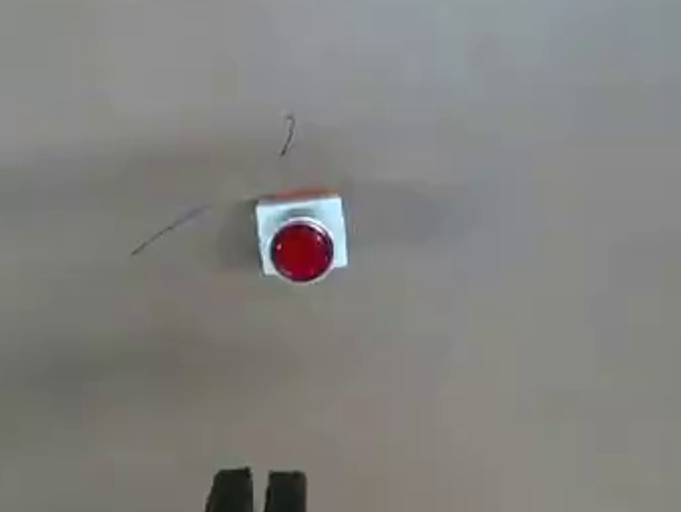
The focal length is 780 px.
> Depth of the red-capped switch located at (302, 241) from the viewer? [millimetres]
Around 304mm
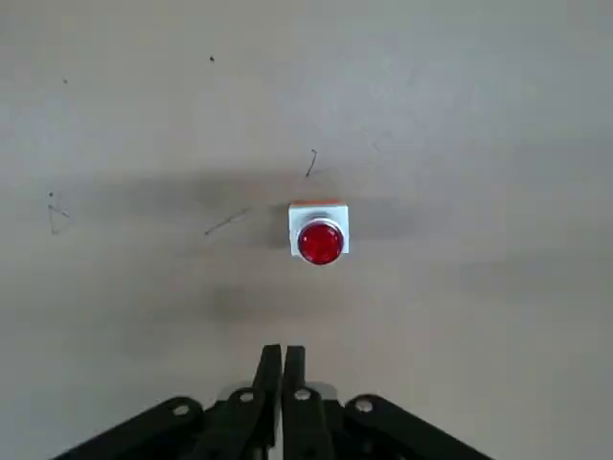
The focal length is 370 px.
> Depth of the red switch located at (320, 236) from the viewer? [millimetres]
Around 202mm
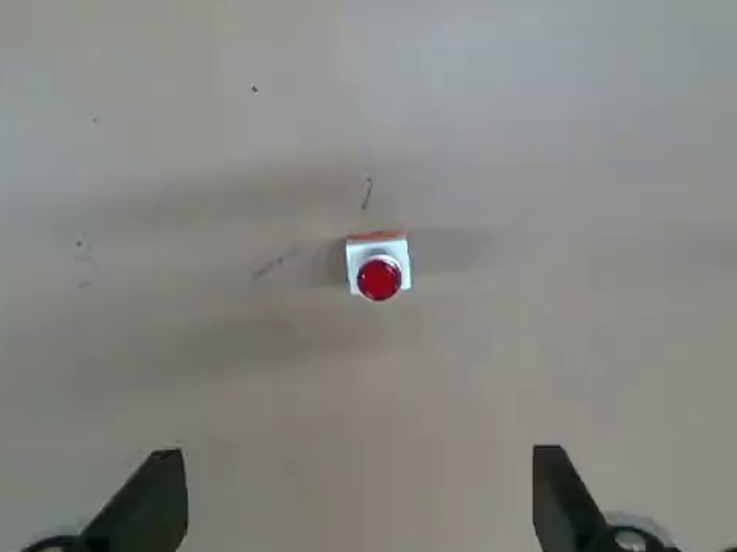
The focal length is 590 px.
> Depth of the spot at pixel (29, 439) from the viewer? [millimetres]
Around 438mm
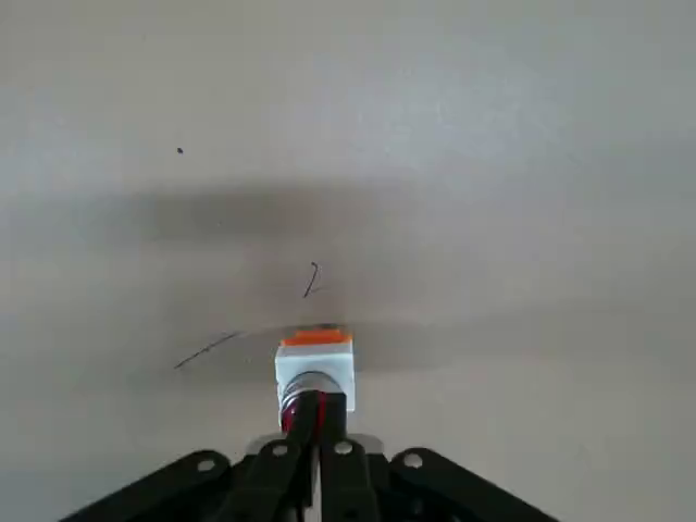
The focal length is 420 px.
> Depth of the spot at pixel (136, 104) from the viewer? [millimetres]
Around 216mm
